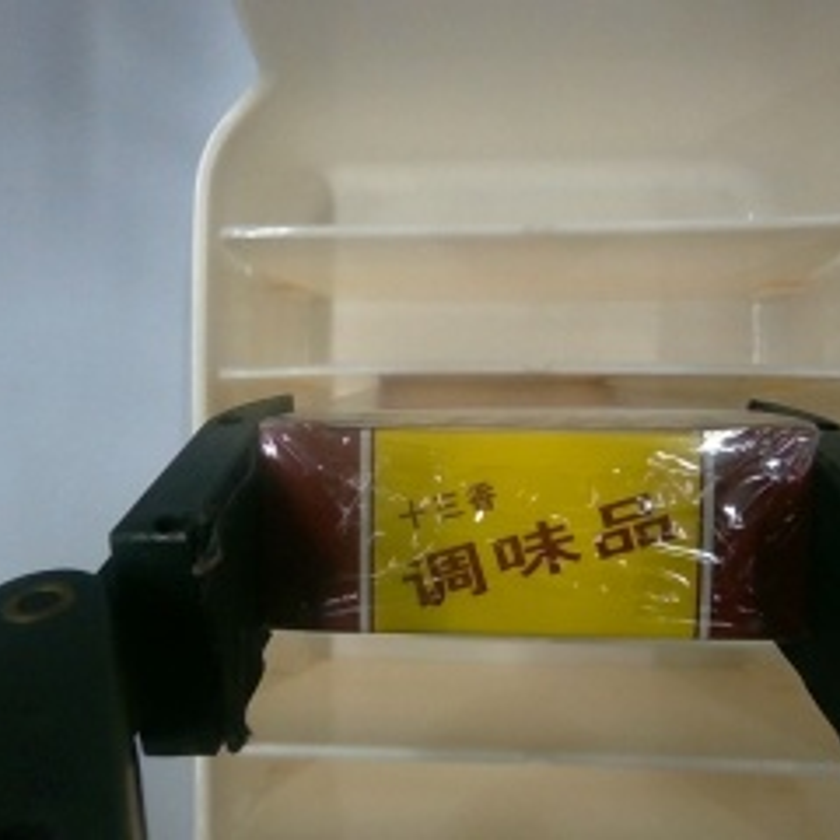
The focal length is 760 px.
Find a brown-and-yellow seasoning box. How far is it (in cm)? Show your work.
Location: (607, 523)
Edges: (264, 526), (806, 526)
Apparent size = 806 - 264 = 542 px
True size ≈ 5.9 cm
Distance from the camera = focal length × true size / apparent size = 760 × 5.9 / 542 = 8.3 cm
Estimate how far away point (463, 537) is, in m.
0.081
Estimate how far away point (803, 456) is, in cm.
8.1
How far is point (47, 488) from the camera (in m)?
0.221
